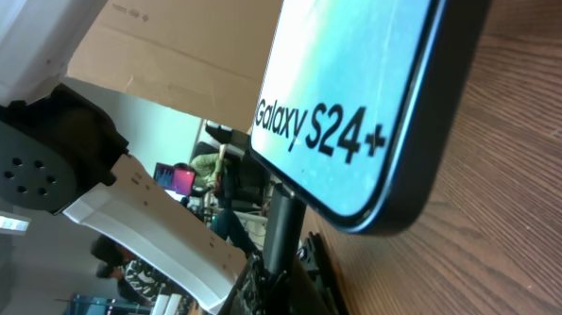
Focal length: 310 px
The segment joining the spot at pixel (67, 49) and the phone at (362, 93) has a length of 25.1cm.
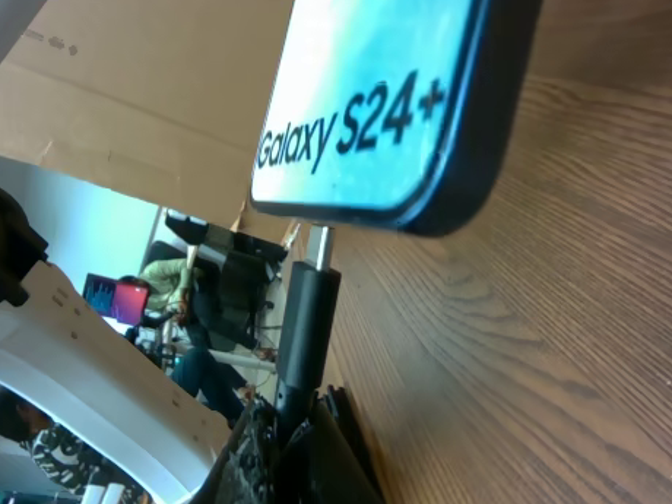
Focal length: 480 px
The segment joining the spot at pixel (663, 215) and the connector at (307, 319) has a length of 25.7cm.
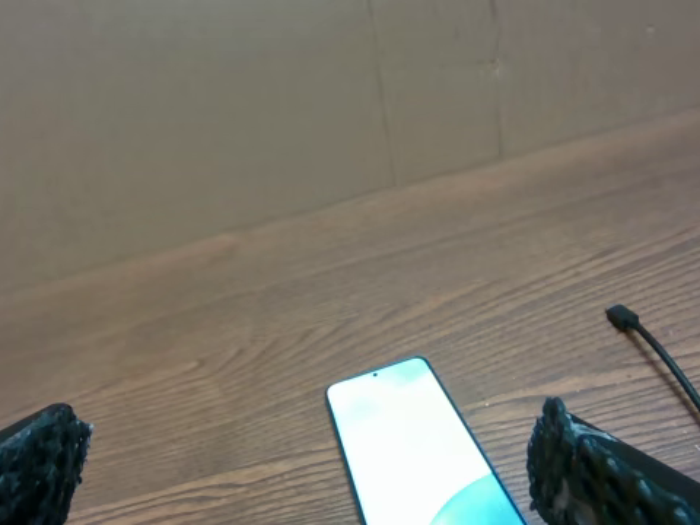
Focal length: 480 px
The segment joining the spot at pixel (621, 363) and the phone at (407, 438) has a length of 14.8cm.
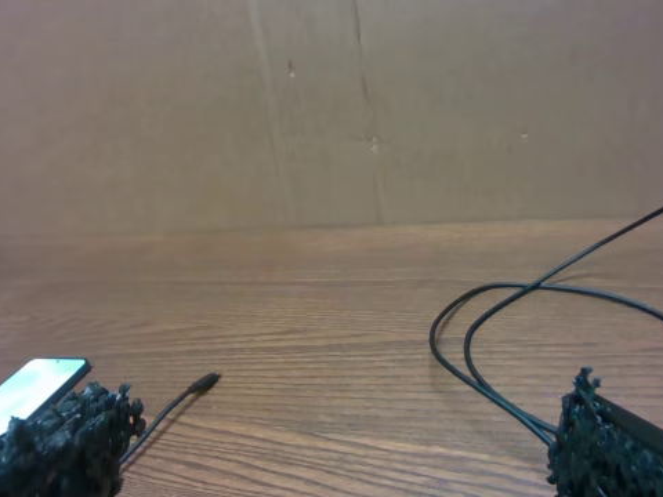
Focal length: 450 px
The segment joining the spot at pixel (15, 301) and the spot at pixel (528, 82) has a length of 73.3cm.
